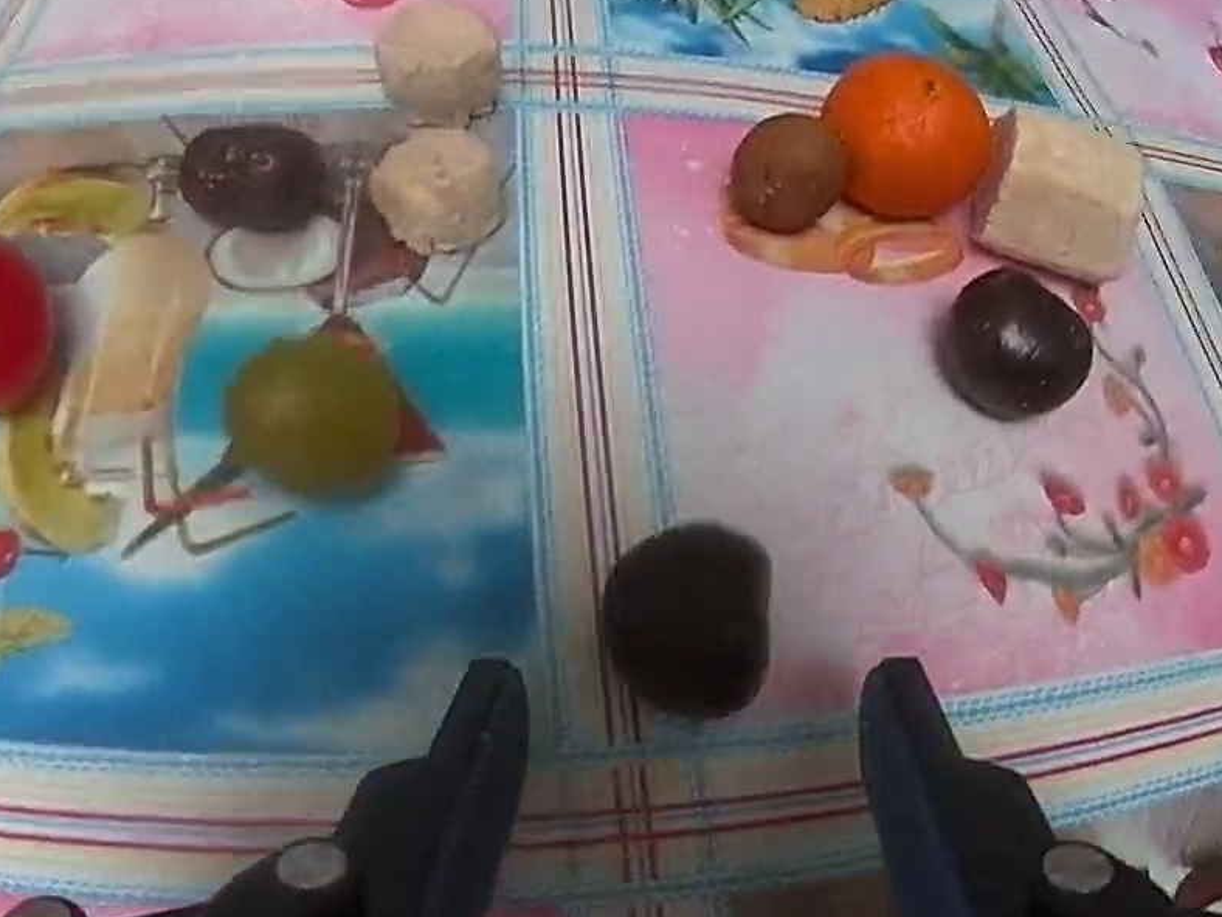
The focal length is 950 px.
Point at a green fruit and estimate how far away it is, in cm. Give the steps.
Pixel: (312, 408)
Endpoints: (312, 332), (312, 497)
Apparent size = 497 - 332 = 165 px
Actual size ~ 2.3 cm
Distance = focal length * actual size / apparent size = 950 * 2.3 / 165 = 13.2 cm
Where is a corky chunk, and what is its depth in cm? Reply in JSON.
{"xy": [1061, 197], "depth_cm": 17.5}
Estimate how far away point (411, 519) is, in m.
0.139
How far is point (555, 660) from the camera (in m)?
0.133
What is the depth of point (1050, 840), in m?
0.081
